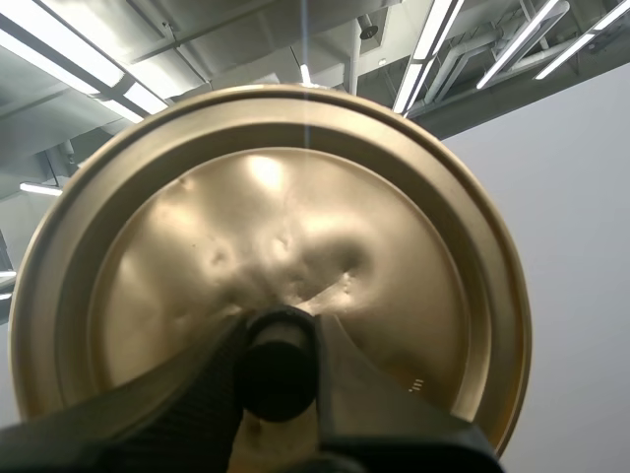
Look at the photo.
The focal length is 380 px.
Are the camera and the gold lid at (x=296, y=218) separated by more than 60mm? (Y/N)

Y

Give an estimate of the distance between point (x=547, y=180) and the gold lid at (x=296, y=218).

Around 533mm.

Tell me how far into the scene point (x=547, y=180) sits, measured from the camera.

Around 550mm.

Is the camera more than 170mm away from point (x=122, y=328)? (Y/N)

N

